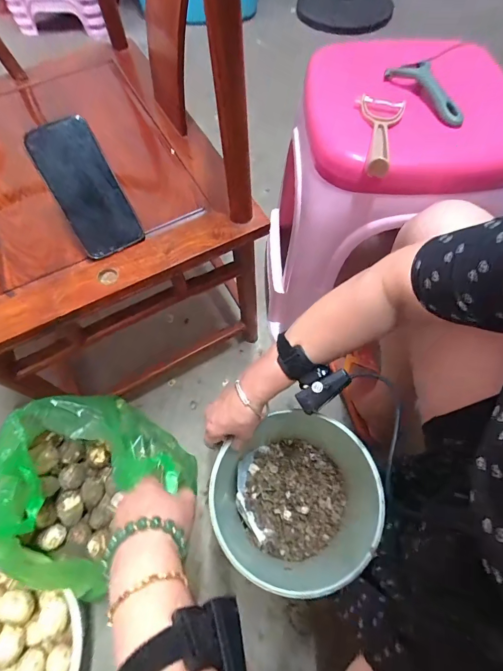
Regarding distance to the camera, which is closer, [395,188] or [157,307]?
[395,188]

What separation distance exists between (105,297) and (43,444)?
1.143 ft

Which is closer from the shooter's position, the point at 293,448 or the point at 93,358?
the point at 293,448

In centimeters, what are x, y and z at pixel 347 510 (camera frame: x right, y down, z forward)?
(16.2, 29.3, 59.8)

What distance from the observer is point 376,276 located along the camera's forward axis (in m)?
0.375

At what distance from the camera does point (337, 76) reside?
64.0cm

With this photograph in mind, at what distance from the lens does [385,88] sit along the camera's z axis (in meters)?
0.514

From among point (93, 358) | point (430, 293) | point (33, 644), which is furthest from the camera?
point (93, 358)

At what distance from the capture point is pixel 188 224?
0.489 meters

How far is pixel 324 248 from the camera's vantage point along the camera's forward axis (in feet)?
1.928

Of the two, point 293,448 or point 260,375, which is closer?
point 260,375

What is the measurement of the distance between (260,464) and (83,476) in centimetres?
31.6

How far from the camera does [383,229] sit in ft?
1.666

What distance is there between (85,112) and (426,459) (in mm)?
766

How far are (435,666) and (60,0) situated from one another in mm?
1923

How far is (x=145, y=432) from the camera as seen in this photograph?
0.651 metres

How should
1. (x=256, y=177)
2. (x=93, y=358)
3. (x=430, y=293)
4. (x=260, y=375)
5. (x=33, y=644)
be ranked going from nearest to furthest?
1. (x=430, y=293)
2. (x=260, y=375)
3. (x=33, y=644)
4. (x=93, y=358)
5. (x=256, y=177)

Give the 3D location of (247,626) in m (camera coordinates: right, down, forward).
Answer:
(-0.006, 0.519, 0.642)

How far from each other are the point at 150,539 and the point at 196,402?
504 millimetres

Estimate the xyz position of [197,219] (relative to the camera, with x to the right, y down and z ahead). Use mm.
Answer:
(-74, -159, 490)

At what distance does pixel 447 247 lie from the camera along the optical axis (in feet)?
1.025

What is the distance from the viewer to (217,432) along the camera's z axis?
1.571 feet

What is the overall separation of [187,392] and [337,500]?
1.260 ft
